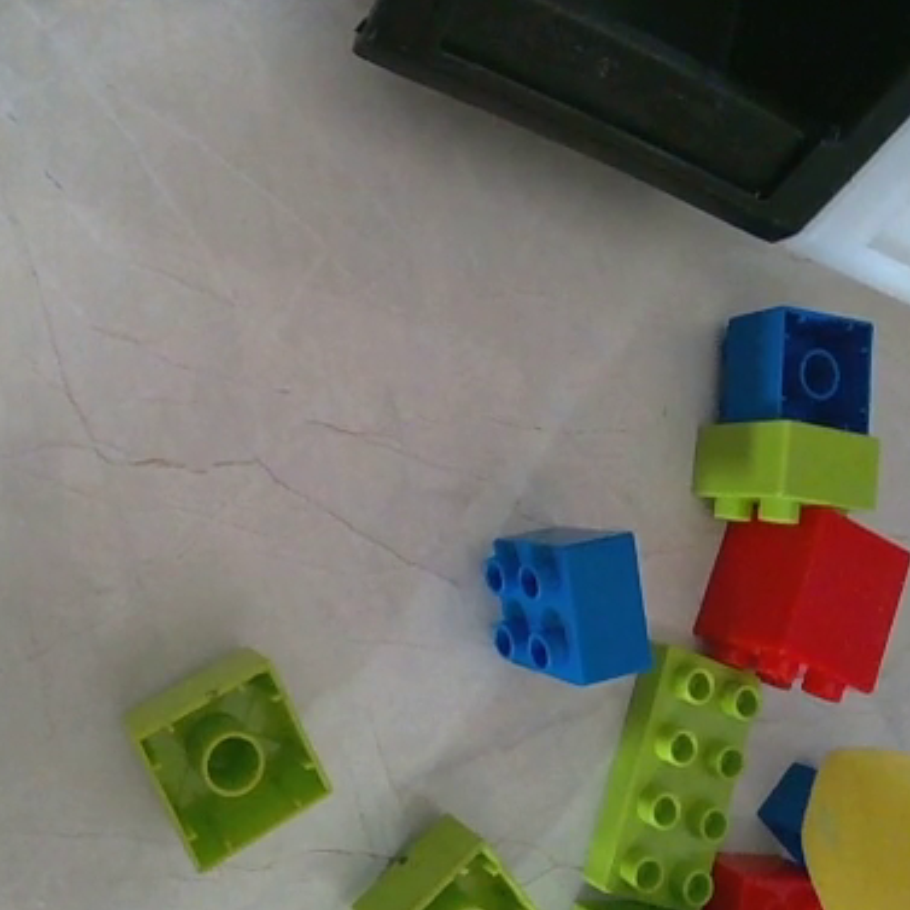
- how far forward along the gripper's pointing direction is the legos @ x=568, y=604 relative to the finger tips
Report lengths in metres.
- Roughly 0.104 m.
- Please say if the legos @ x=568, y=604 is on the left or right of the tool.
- Right.
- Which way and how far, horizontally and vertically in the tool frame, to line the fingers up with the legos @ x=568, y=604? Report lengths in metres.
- 0.053 m right, 0.051 m down.
